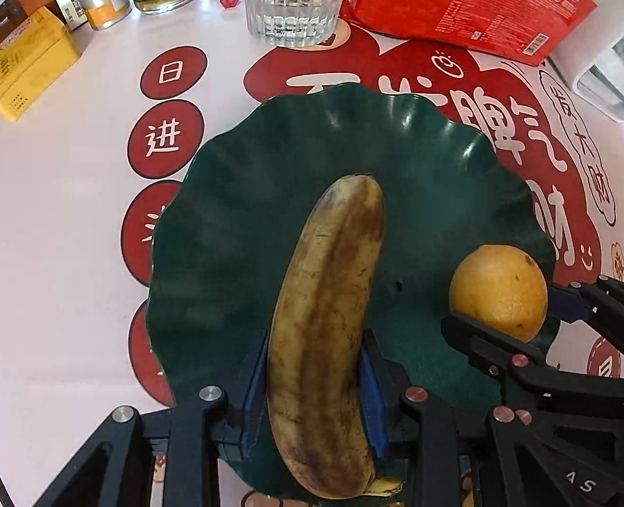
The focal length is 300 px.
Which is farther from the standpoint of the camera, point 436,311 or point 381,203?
point 436,311

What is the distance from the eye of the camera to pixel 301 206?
0.512 ft

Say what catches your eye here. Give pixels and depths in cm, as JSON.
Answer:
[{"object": "banana", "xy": [329, 323], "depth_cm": 9.6}]

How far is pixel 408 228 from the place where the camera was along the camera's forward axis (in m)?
0.162

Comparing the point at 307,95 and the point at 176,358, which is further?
the point at 307,95

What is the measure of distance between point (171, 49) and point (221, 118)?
10.5 centimetres

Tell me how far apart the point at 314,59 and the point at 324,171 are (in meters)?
0.113

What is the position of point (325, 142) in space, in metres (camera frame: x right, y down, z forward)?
(0.008, -0.062, 0.158)

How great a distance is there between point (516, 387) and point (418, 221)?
10.8cm

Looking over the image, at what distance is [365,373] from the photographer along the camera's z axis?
9.2 cm

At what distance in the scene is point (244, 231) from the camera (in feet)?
0.478

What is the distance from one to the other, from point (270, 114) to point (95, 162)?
0.421 feet

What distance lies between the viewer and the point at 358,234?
0.105m

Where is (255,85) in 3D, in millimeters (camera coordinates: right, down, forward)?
(-40, -119, 184)

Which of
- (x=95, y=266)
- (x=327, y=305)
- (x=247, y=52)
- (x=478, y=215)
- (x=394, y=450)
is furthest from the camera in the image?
(x=247, y=52)

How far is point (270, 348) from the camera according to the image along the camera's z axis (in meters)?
0.100

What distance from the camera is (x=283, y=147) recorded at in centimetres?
15.2

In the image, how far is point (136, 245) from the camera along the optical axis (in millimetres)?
151
